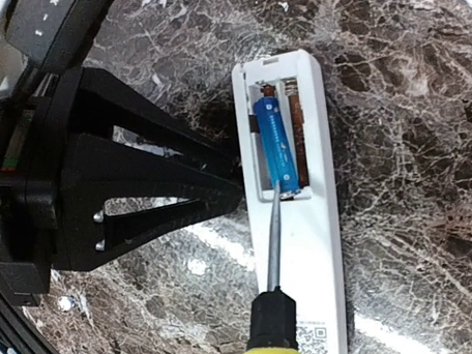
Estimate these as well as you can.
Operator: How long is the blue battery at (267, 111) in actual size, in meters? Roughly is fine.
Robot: ~0.04 m
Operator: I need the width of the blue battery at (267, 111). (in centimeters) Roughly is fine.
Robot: ~1 cm
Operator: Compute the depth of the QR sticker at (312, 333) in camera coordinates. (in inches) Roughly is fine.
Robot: ~6 in
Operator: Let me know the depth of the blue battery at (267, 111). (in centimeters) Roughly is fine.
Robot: ~14 cm
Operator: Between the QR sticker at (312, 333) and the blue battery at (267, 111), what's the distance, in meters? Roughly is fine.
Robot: ~0.10 m
